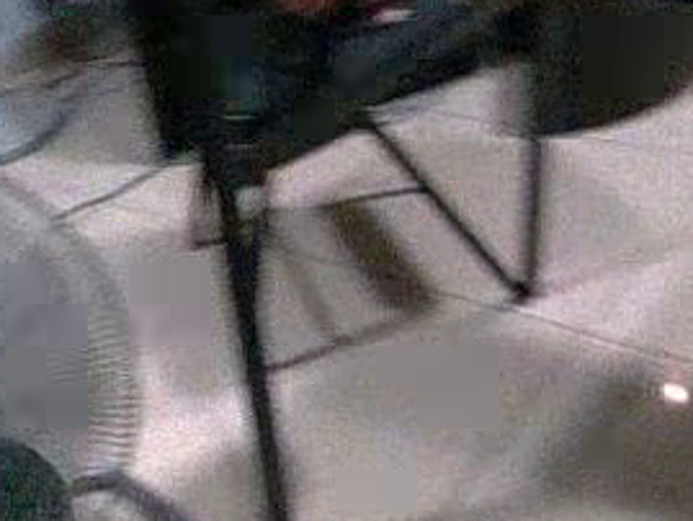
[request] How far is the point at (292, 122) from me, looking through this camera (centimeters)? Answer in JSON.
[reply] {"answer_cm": 90}
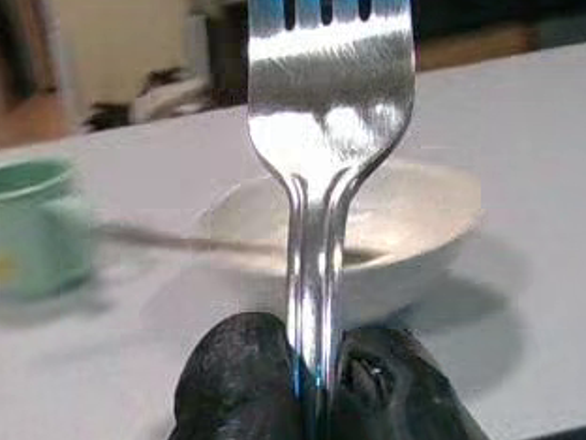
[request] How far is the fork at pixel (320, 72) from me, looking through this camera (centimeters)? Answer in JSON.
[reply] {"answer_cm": 12}
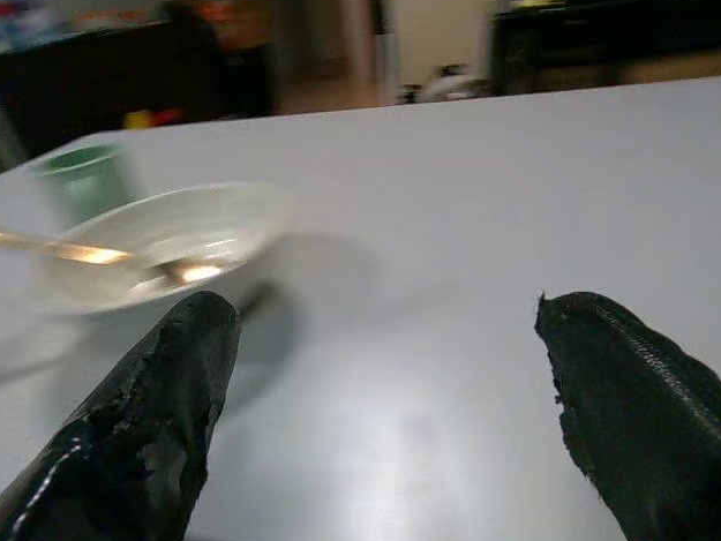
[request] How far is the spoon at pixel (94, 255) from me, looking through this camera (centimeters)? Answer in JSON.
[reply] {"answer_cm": 30}
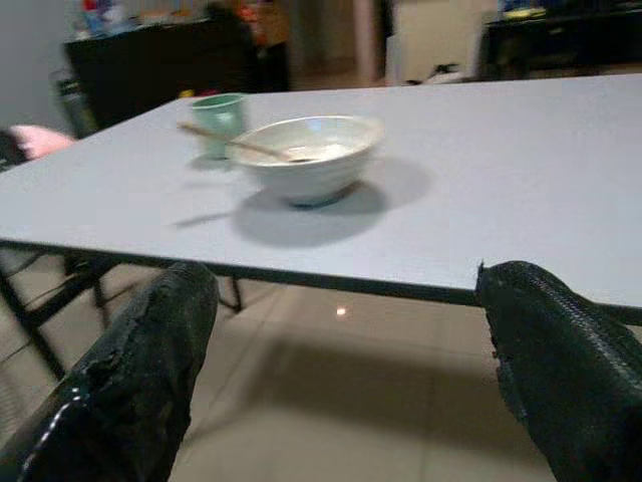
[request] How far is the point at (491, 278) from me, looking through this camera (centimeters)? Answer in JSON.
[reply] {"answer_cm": 10}
